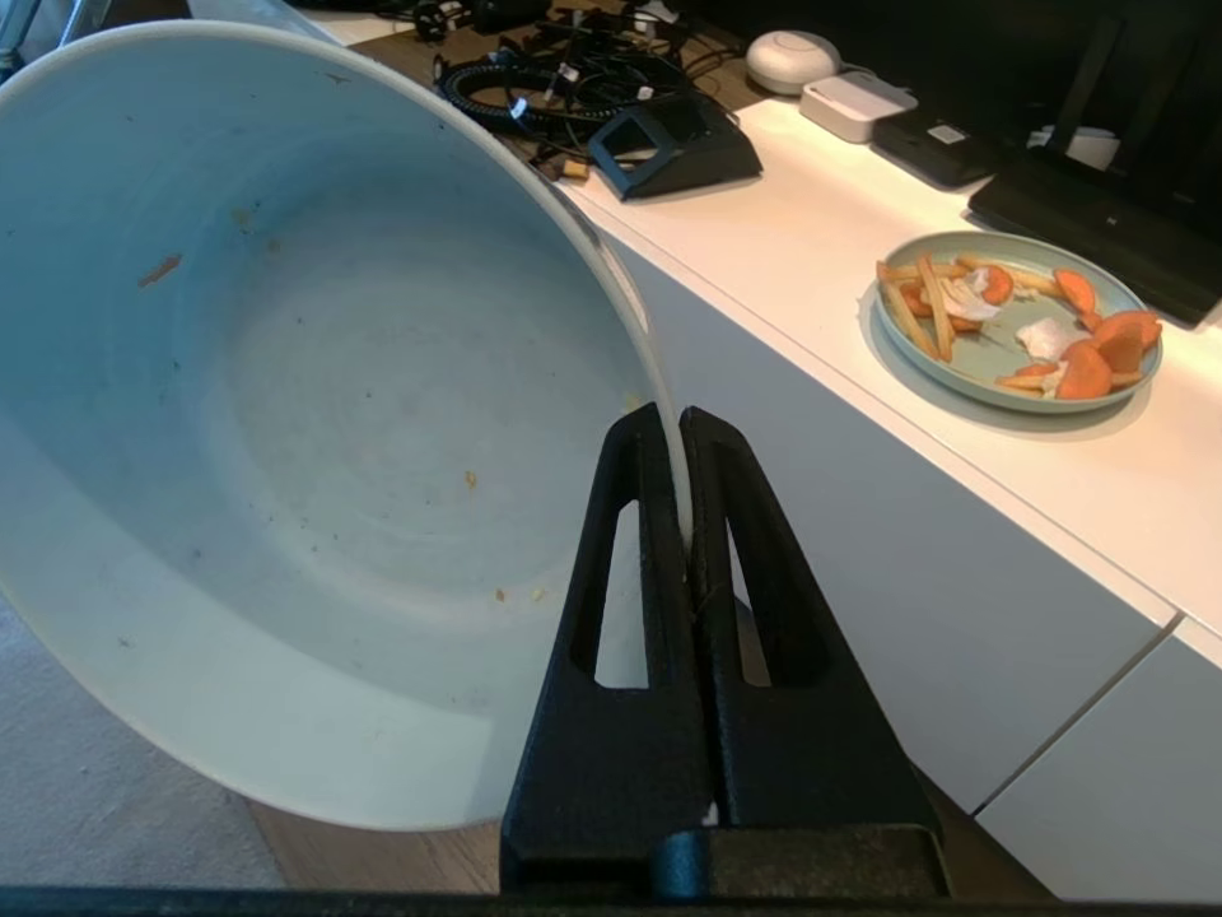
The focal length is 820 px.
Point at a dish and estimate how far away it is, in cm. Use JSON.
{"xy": [1039, 341], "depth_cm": 59.3}
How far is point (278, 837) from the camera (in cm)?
75.3
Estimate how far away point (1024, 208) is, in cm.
70.1
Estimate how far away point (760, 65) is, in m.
0.864
